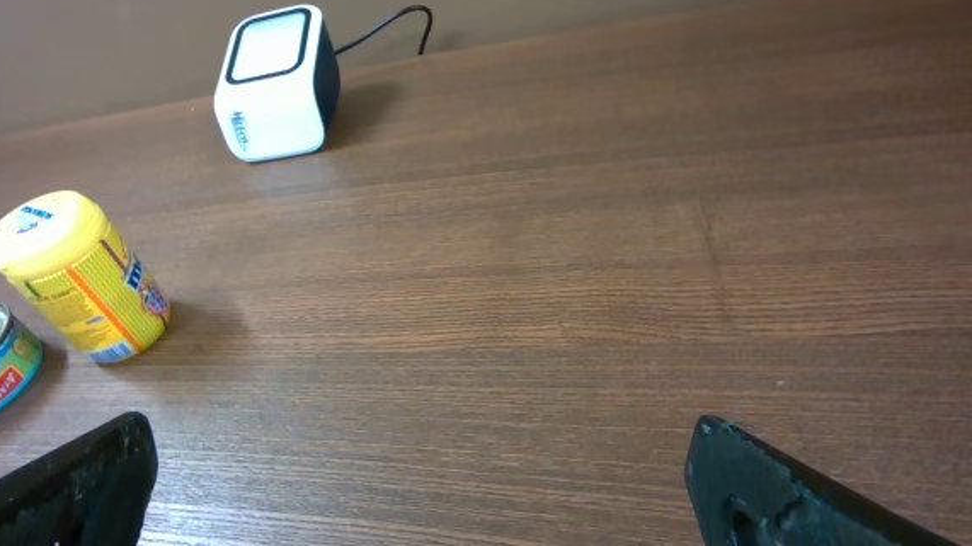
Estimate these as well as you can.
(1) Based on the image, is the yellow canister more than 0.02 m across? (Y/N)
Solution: Y
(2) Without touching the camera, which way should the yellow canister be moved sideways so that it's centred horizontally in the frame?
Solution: right
